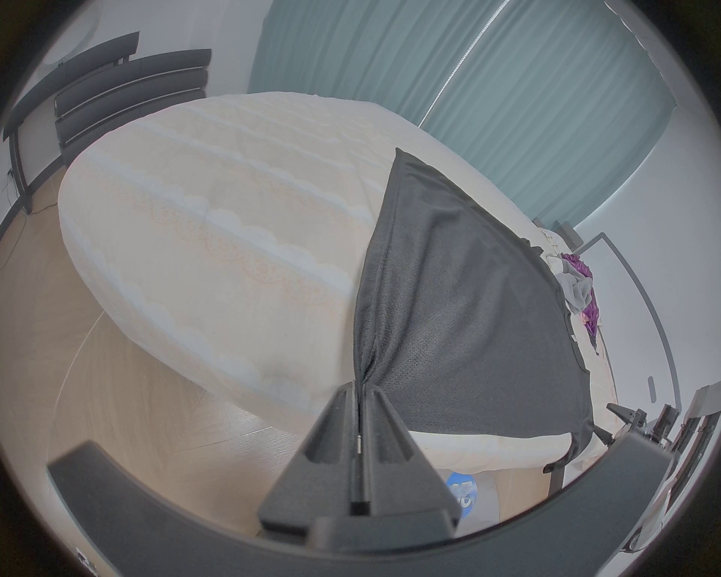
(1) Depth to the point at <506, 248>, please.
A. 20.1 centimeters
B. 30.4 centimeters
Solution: B. 30.4 centimeters
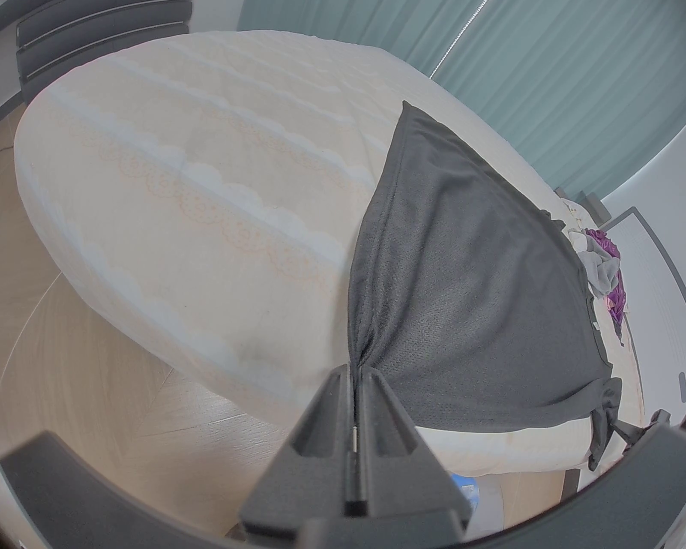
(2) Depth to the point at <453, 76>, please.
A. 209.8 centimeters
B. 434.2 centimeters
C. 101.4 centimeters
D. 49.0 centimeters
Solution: C. 101.4 centimeters
